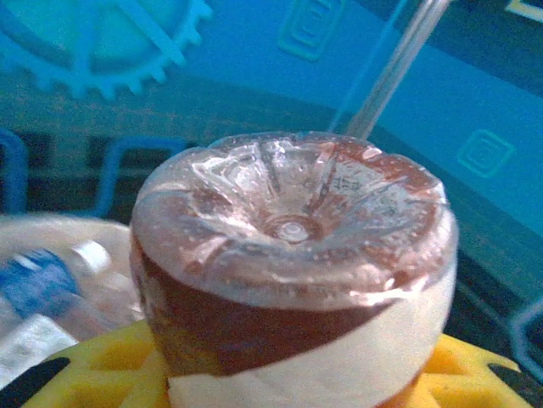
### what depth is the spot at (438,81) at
About 680mm

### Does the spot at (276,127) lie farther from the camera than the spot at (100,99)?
Yes

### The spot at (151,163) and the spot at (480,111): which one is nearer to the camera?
The spot at (151,163)

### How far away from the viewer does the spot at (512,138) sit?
About 598mm

